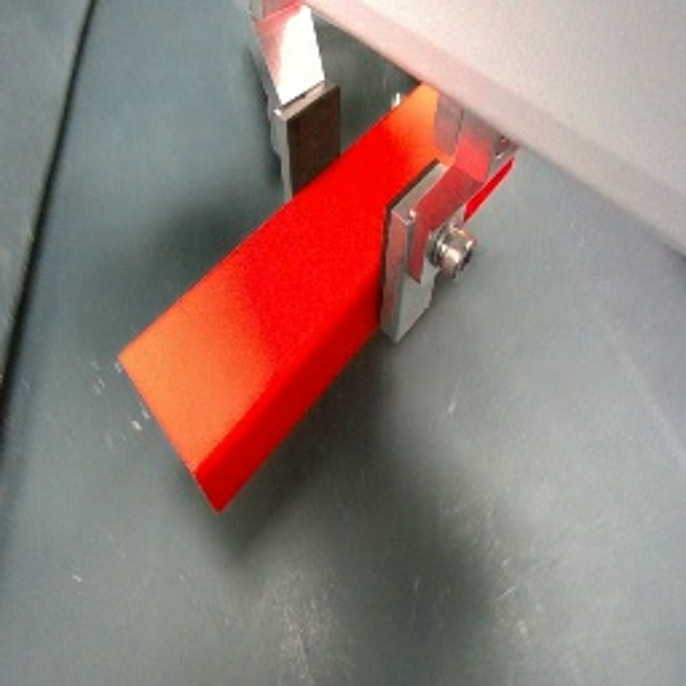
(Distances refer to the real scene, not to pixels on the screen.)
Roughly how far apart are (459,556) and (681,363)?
4.54 inches

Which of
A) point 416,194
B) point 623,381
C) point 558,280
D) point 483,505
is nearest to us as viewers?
point 416,194

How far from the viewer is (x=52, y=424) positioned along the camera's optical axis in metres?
0.164

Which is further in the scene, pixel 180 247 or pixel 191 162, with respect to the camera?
pixel 191 162

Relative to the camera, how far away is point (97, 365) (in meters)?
0.177

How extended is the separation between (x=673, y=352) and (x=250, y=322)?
173 millimetres

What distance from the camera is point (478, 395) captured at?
166 mm

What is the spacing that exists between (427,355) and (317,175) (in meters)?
0.070

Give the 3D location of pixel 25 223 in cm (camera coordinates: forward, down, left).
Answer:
(19.8, -4.3, 14.8)

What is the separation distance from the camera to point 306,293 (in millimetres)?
134

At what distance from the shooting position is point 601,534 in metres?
0.140

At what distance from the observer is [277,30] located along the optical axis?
13.2 centimetres

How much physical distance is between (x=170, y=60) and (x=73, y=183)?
0.345ft

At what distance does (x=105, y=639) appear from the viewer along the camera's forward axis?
13.0 centimetres

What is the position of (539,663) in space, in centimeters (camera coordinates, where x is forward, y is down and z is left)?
(12.4, 7.2, -6.1)

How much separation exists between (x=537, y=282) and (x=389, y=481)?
0.102 metres

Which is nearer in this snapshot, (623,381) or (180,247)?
(623,381)

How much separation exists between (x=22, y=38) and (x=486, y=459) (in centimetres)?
31.4

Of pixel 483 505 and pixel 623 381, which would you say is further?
pixel 623 381

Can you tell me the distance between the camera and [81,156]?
9.58 inches

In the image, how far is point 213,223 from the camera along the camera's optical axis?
214 mm

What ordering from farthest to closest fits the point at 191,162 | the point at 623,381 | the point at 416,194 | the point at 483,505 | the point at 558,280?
the point at 191,162 > the point at 558,280 > the point at 623,381 > the point at 483,505 > the point at 416,194

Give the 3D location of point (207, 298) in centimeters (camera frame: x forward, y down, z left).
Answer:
(13.3, -1.1, 4.0)
